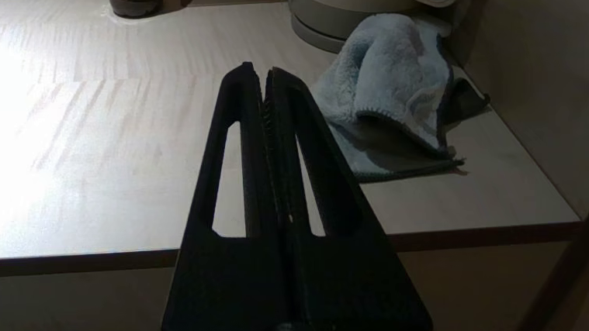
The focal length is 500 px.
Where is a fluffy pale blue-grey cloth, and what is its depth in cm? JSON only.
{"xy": [382, 88], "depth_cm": 36.3}
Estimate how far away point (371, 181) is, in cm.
37.7
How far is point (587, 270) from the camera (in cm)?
35.8
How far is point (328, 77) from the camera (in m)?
0.413
